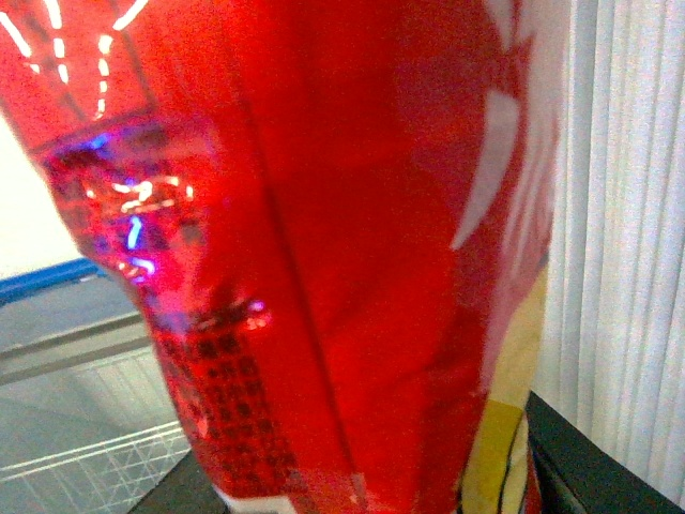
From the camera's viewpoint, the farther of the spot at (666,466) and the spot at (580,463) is the spot at (666,466).
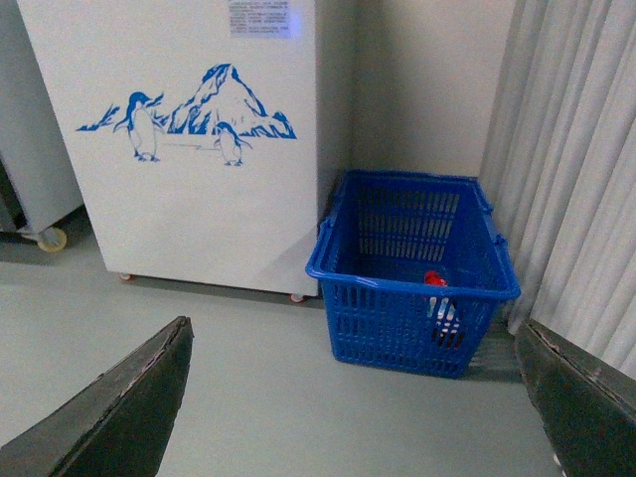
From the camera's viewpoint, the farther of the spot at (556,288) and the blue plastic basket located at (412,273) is the blue plastic basket located at (412,273).
